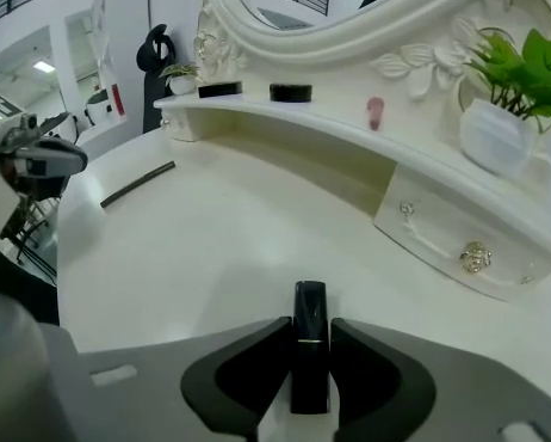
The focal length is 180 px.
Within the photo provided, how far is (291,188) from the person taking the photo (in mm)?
220

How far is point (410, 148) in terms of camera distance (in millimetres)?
91

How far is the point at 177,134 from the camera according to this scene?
38.0 centimetres

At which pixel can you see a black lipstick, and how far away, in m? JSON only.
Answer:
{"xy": [310, 304], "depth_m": 0.104}

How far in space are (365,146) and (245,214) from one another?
13.1 cm

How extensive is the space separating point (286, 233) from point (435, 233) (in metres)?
0.129

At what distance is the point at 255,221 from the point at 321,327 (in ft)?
0.382

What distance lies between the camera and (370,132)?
0.357 ft

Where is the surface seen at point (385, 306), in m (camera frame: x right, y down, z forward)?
(0.078, 0.063, 0.106)

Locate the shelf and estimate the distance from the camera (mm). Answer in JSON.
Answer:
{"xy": [319, 123], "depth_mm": 136}

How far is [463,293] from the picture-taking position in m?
0.096

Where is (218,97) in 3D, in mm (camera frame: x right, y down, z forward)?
(-94, -189, 253)

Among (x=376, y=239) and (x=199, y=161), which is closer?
(x=376, y=239)

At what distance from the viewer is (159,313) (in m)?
0.121

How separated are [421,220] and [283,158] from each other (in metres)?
0.219

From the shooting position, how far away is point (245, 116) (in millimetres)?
363

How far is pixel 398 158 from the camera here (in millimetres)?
97

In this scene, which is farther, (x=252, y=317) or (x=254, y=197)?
(x=254, y=197)

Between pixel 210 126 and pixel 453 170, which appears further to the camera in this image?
pixel 210 126
